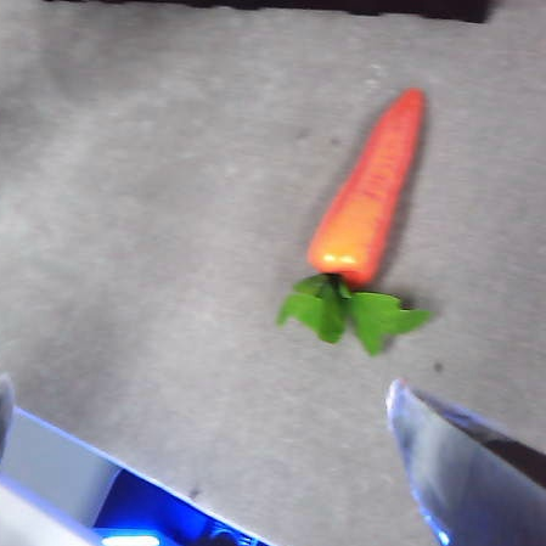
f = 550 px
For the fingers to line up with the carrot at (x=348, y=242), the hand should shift 8.3 centimeters right.
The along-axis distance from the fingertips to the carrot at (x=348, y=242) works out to 19.1 centimeters.
